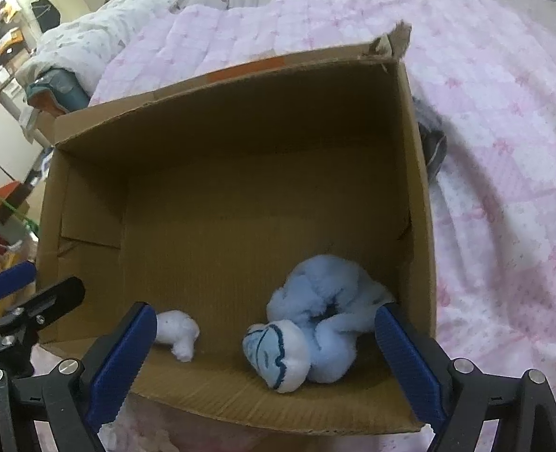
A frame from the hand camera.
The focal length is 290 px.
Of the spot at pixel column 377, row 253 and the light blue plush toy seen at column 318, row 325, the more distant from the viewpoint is the spot at pixel column 377, row 253.
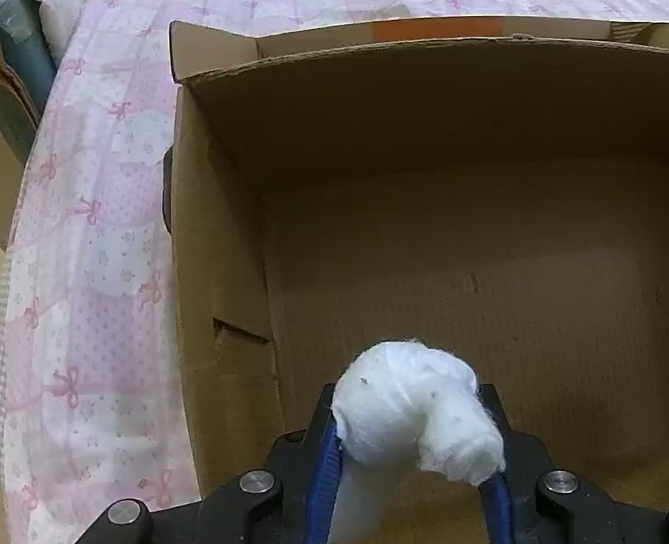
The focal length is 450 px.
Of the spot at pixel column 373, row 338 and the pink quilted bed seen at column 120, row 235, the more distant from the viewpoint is the pink quilted bed seen at column 120, row 235.
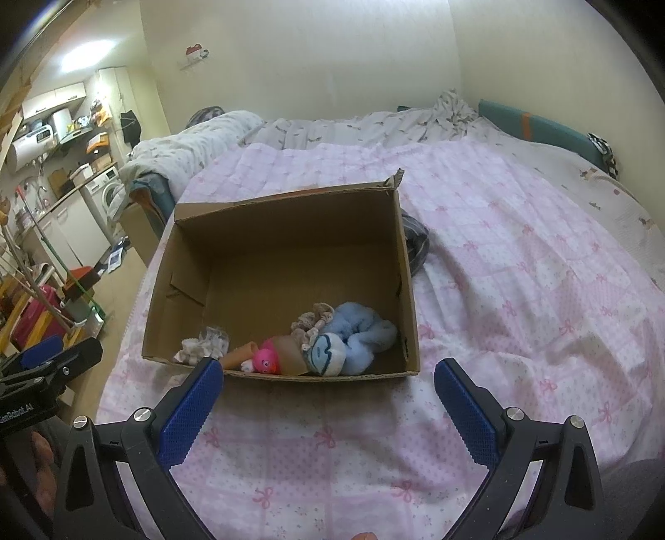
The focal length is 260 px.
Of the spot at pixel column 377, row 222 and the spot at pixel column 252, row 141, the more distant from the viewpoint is the spot at pixel column 252, row 141.
